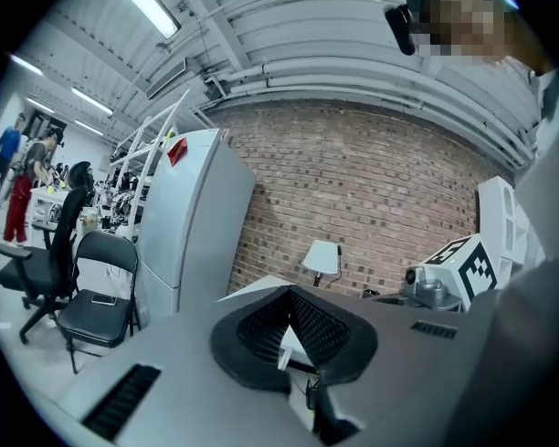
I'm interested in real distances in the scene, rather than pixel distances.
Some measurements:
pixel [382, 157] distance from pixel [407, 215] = 0.506 metres
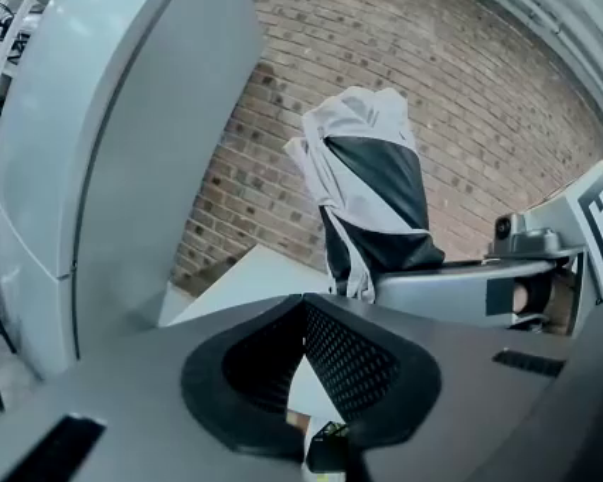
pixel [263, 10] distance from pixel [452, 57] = 0.901 metres
